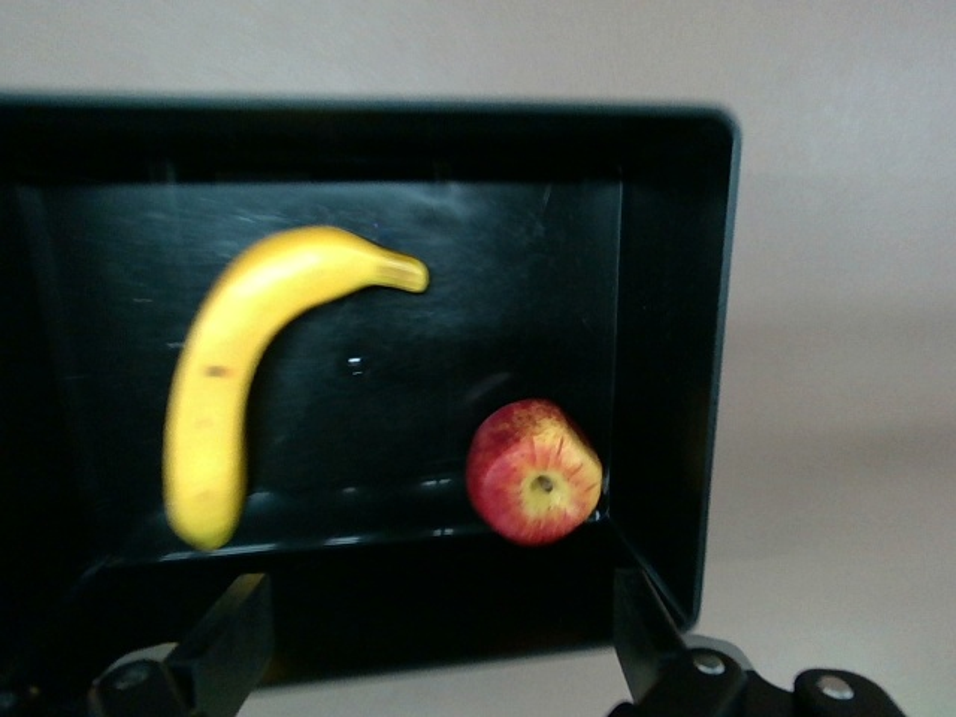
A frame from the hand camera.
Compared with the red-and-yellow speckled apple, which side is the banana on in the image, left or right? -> left
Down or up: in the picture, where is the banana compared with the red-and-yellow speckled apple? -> up
